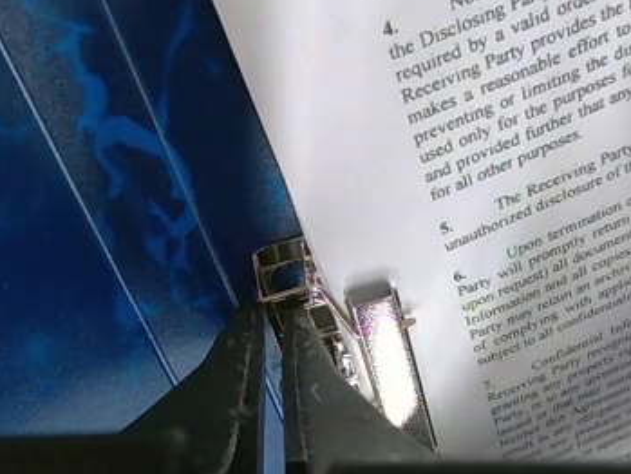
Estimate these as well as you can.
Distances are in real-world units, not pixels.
Quick check: how far is the point at (94, 140) from the point at (519, 11)?
About 8.1 cm.
Quick check: how far is the point at (17, 208) from the point at (123, 283)?
About 2.5 cm.
Quick check: how far is the point at (510, 321) from the point at (460, 192)?
About 3.9 cm.
Estimate depth: the point at (510, 321).
About 16.6 cm.
Is the point at (460, 192) more distant from the camera than 30 cm?
No.
Estimate the camera's range to the point at (216, 433).
About 8.2 cm.
What's the z-distance of the point at (94, 140) from the camera?
About 12.4 cm.
How far off is the point at (17, 208) from whoever took this picture?
About 12.7 cm.
